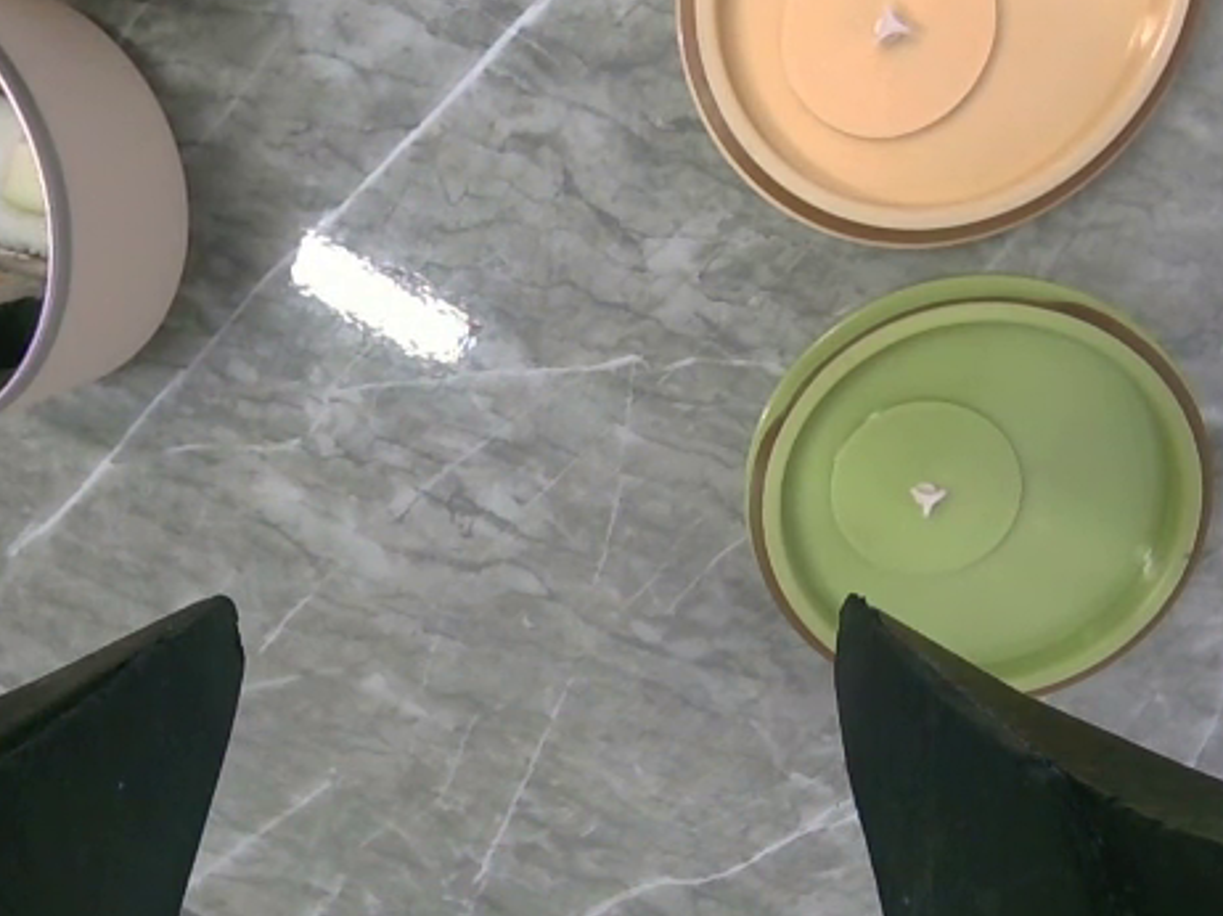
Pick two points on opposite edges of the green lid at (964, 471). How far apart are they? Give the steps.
True span: about 10.9 cm
Edge pixels: (762, 428), (1203, 522)
Span in pixels = sqrt((1203 - 762)^2 + (522 - 428)^2) = 451 px
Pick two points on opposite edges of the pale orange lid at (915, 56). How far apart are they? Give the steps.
True span: about 10.8 cm
Edge pixels: (684, 56), (1176, 56)
Span in pixels = 1176 - 684 = 492 px
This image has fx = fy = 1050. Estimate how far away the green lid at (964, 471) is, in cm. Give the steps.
Depth = focal length * true span / span in pixels = 1050 * 10.9 / 451 = 25.4 cm
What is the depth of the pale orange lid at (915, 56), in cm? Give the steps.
Depth = focal length * true span / span in pixels = 1050 * 10.8 / 492 = 23.0 cm
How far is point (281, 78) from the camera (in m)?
0.279
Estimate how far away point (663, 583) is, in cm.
30.3
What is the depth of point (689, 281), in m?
0.273
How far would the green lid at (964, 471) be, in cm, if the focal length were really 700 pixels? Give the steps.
Depth = focal length * true span / span in pixels = 700 * 10.9 / 451 = 16.9 cm
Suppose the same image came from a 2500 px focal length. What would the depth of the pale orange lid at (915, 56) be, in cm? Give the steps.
Depth = focal length * true span / span in pixels = 2500 * 10.8 / 492 = 54.9 cm
